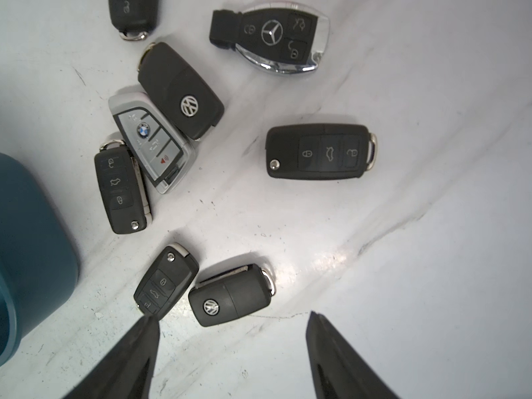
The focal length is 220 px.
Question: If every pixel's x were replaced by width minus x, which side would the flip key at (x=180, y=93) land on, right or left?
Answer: Right.

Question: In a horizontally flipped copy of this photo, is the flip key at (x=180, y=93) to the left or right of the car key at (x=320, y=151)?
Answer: Right.

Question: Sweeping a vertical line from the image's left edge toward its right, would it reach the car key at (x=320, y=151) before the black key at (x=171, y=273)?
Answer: No.

